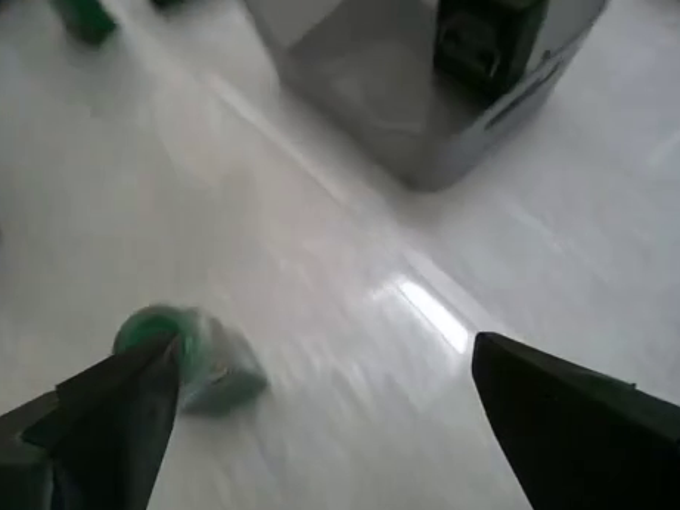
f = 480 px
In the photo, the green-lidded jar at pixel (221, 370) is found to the left of the gripper.
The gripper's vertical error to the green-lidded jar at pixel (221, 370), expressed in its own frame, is 0.074 metres down.
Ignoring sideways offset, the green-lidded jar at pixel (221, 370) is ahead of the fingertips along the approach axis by 0.106 metres.
